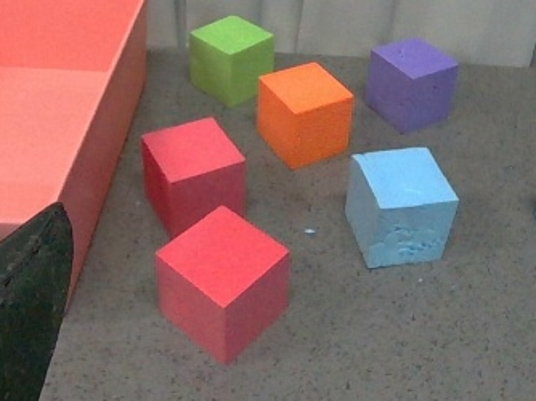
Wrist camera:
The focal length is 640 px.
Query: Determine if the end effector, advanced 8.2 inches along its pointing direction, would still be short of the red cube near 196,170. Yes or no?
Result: Yes.
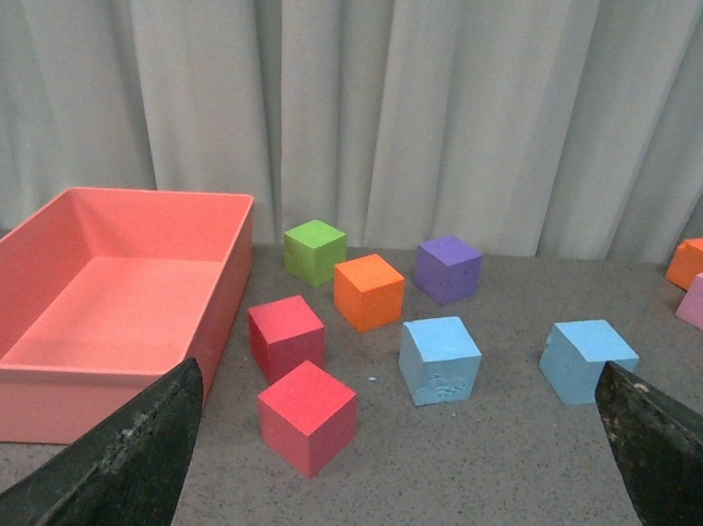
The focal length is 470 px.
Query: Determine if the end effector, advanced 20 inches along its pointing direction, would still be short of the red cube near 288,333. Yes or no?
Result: No.
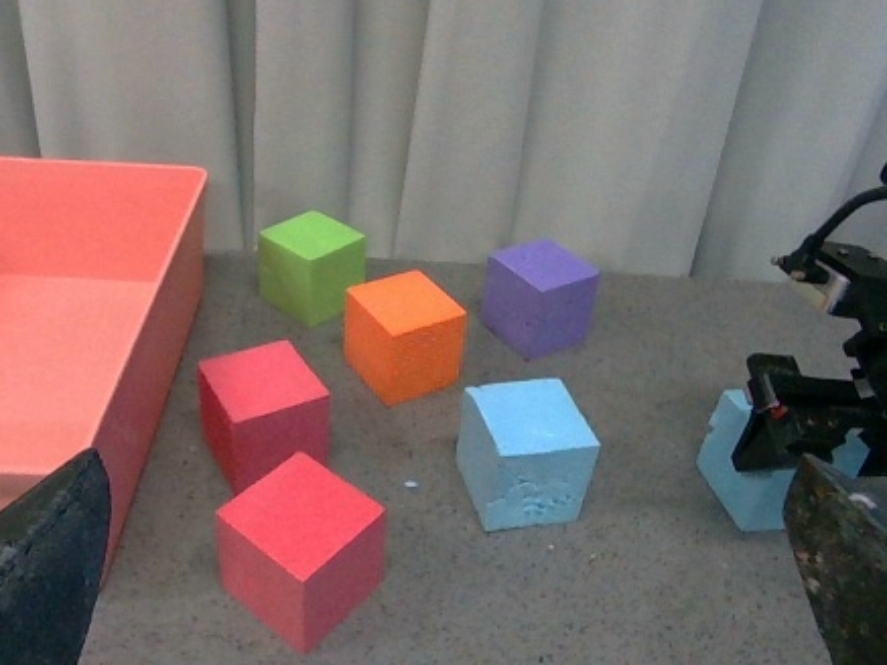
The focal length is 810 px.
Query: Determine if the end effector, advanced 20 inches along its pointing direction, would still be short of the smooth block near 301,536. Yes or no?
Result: No.
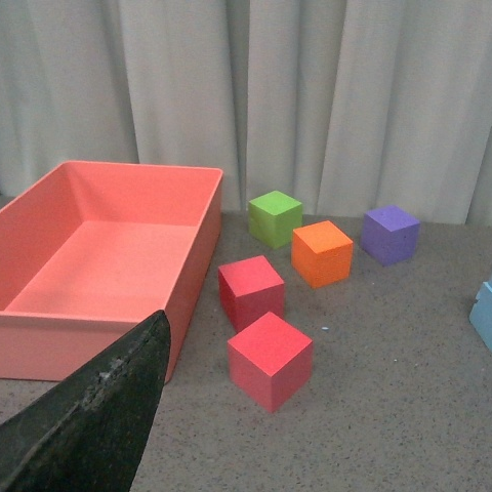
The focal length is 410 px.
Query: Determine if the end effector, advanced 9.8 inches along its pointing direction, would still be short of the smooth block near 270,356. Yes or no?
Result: No.
